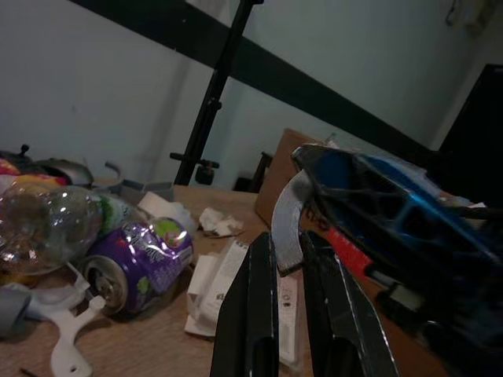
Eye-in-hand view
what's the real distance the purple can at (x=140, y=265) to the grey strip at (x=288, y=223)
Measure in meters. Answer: ~0.189 meters.
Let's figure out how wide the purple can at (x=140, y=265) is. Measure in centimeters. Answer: ~6.8 centimeters.
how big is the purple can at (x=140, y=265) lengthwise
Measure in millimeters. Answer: ~97 millimeters.
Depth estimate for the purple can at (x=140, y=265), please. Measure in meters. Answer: ~0.254 meters.
